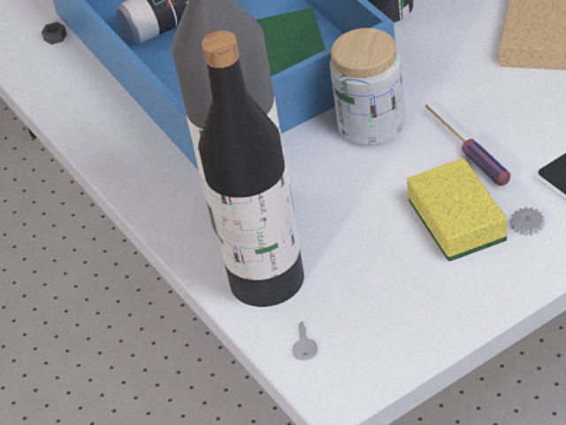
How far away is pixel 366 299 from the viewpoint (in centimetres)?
143.6

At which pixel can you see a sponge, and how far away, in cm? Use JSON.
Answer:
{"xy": [456, 209], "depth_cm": 146.1}

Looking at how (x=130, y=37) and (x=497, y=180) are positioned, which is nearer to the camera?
(x=497, y=180)

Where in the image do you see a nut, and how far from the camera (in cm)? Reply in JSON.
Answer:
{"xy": [54, 33], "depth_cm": 179.5}

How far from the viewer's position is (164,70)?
1.732m

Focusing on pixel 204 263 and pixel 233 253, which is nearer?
pixel 233 253

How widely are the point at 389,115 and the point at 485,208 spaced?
0.566ft

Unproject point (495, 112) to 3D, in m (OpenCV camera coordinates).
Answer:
(0.232, -0.109, 1.607)

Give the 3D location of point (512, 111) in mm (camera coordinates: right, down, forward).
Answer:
(251, -111, 1605)

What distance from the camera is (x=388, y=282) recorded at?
1.448 m

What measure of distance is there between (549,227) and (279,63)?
0.375m

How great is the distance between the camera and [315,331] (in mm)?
1416

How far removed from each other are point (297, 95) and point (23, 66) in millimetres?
374

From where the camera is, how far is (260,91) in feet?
4.560

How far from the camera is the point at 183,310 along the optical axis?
2337mm

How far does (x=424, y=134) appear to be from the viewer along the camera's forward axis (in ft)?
5.240

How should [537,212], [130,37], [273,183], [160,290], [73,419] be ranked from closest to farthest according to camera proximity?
[273,183] → [537,212] → [130,37] → [73,419] → [160,290]

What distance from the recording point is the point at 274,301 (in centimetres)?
144.2

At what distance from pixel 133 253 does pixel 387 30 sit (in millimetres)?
934
